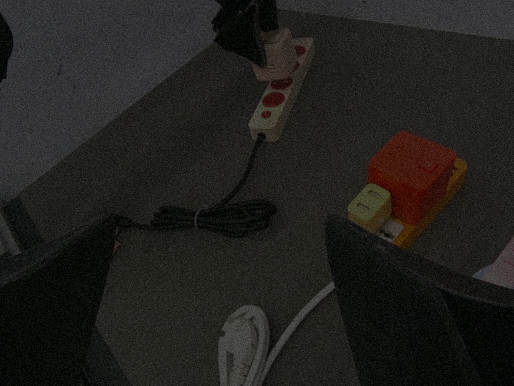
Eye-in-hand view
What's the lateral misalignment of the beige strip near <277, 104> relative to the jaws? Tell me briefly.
Just about 83 millimetres to the right.

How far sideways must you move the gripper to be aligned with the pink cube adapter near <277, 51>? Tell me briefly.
78 millimetres to the right, approximately.

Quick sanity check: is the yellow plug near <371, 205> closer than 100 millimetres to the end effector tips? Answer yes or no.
no

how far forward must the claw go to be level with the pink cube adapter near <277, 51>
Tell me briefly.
388 millimetres from the fingertips.

